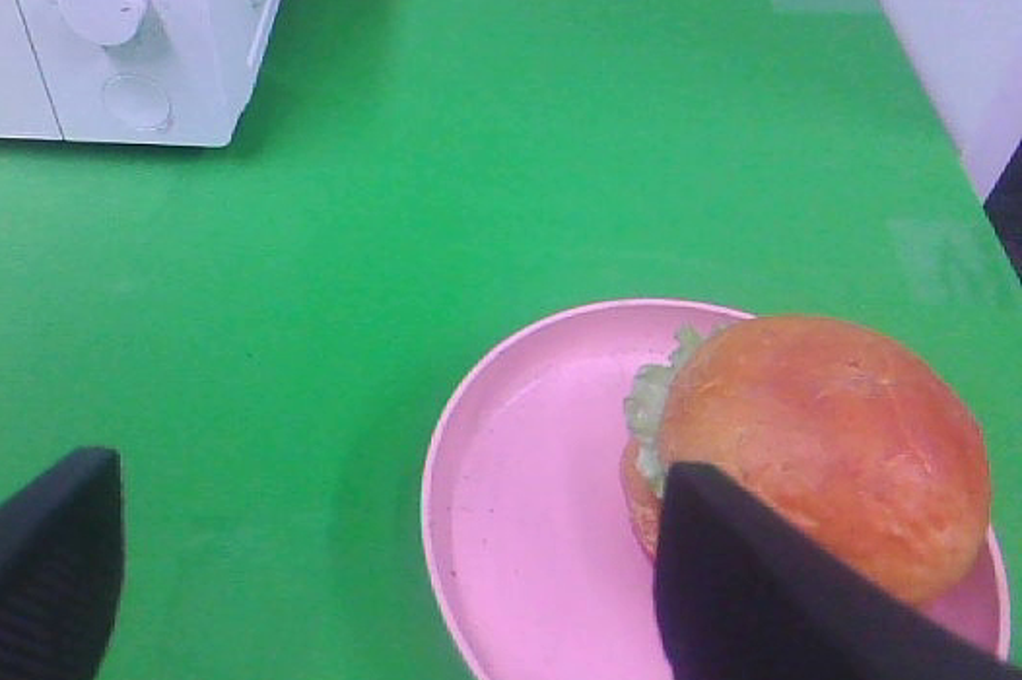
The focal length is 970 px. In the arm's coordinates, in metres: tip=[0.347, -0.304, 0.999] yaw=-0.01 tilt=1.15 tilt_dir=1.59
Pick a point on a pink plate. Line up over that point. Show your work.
Pink plate: pixel (529, 519)
Where the gripper would land: below the picture
Offset right in the picture: about 0.041 m
Offset up in the picture: about 0.135 m
Picture right, in the arm's axes = (cos(yaw), sin(yaw)) = (cos(-0.01), sin(-0.01)) = (1.000, -0.010)
Picture up, in the arm's axes = (-sin(yaw), cos(yaw)) = (0.010, 1.000)
Move = offset right * picture right + offset up * picture up = 0.041 * (1.000, -0.010) + 0.135 * (0.010, 1.000) = (0.042, 0.135) m
New position = tip + move = (0.347, -0.304) + (0.042, 0.135) = (0.389, -0.169) m
Distance to move = sqrt(0.042^2 + 0.135^2) = 0.141 m
Lined up already (within 0.02 m)? 0.141 >= 0.02, so no
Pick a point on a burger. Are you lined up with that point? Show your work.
Burger: pixel (818, 432)
Where the gripper would land: below the picture
Offset right in the picture: about 0.121 m
Offset up in the picture: about 0.109 m
Picture right, in the arm's axes = (cos(yaw), sin(yaw)) = (cos(-0.01), sin(-0.01)) = (1.000, -0.010)
Picture up, in the arm's axes = (-sin(yaw), cos(yaw)) = (0.010, 1.000)
Move = offset right * picture right + offset up * picture up = 0.121 * (1.000, -0.010) + 0.109 * (0.010, 1.000) = (0.122, 0.108) m
New position = tip + move = (0.347, -0.304) + (0.122, 0.108) = (0.469, -0.196) m
Distance to move = sqrt(0.122^2 + 0.108^2) = 0.163 m
Lined up (within 0.02 m)? 0.163 >= 0.02, so no
